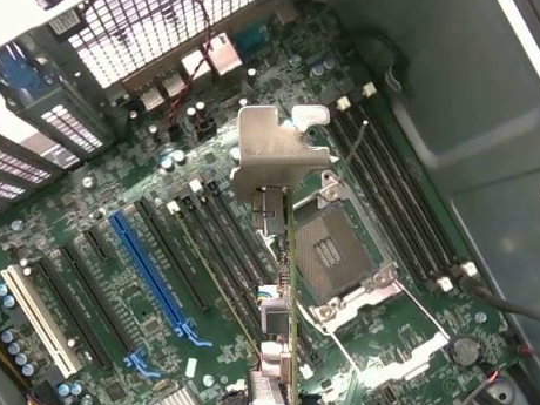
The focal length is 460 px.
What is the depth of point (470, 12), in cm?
21.3
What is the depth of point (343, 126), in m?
0.33
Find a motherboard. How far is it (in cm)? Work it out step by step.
Location: (130, 274)
Edges: (64, 404), (422, 167)
Size in the image = sqrt((422 - 64)^2 + (404 - 167)^2) = 429 px
Physical size: about 30.7 cm
Distance = focal length * physical size / size in the image = 460 * 30.7 / 429 = 32.9 cm
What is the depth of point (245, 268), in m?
0.33
